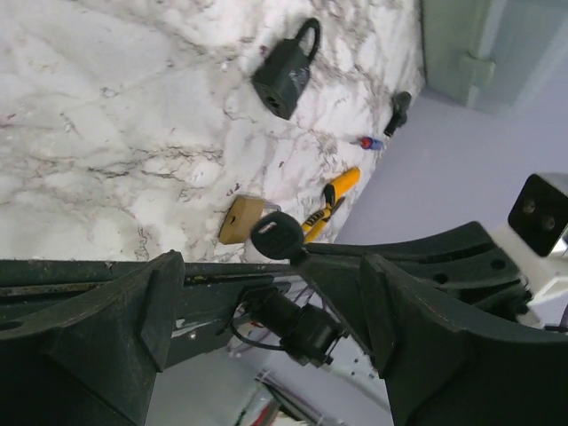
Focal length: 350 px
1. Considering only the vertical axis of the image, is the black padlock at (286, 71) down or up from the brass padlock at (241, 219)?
up
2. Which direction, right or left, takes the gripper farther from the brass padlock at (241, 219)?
right
